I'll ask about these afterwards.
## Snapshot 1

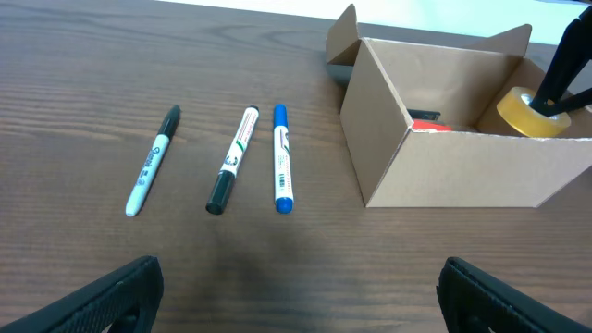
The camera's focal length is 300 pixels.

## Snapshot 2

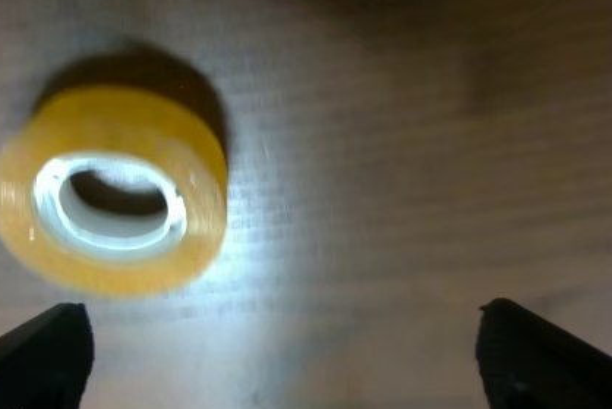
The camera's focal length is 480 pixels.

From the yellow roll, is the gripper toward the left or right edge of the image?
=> right
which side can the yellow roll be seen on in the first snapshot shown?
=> right
